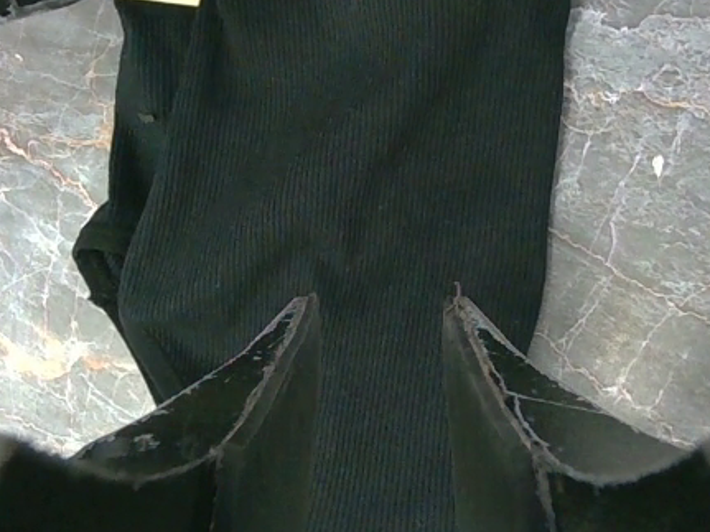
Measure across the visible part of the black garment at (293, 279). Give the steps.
Actual size ≈ 14.8 cm
Opposite edges: (78, 259), (539, 302)
Size in pixels = sqrt((539 - 78)^2 + (302 - 259)^2) = 463 px
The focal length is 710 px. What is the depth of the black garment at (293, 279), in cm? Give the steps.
Depth = focal length * actual size / size in pixels = 710 * 14.8 / 463 = 22.7 cm
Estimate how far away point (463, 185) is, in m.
0.21
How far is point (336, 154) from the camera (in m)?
0.22
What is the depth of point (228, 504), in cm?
6.7
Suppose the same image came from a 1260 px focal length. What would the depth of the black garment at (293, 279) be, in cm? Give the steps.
Depth = focal length * actual size / size in pixels = 1260 * 14.8 / 463 = 40.3 cm
